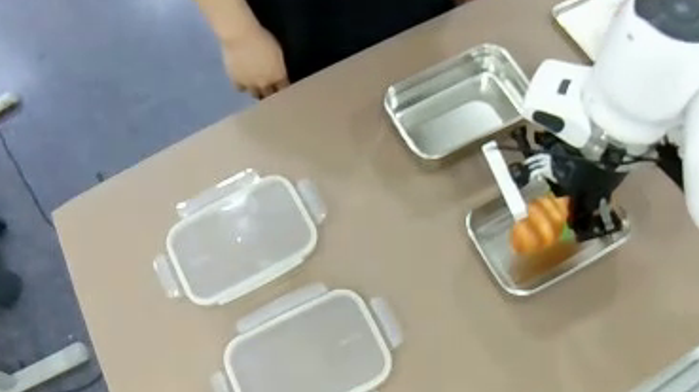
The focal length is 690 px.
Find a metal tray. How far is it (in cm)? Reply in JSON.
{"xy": [461, 101], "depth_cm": 92.9}
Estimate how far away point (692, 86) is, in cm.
48.0
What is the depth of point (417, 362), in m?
0.798
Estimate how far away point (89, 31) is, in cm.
232.0
